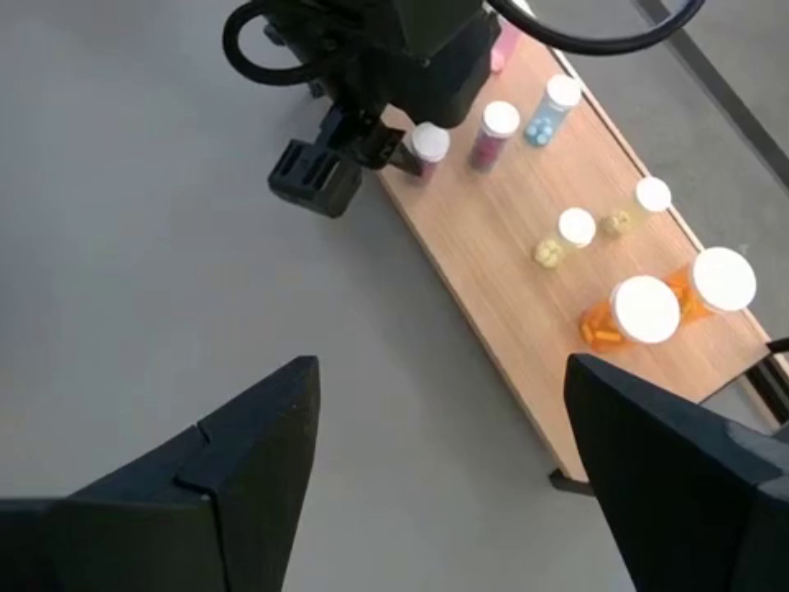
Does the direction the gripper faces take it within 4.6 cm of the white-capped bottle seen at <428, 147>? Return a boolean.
True
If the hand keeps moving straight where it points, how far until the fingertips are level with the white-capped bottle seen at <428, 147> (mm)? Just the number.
286
